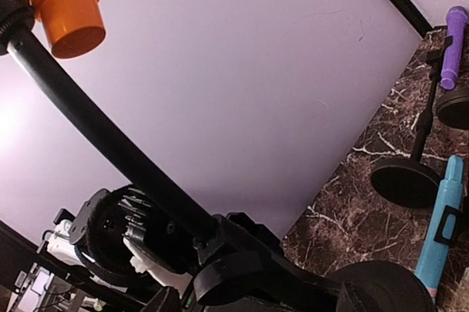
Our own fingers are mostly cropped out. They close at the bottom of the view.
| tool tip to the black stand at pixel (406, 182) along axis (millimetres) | 262 |
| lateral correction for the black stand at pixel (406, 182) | right |
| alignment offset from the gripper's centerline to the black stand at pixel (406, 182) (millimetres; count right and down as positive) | (194, 123) |
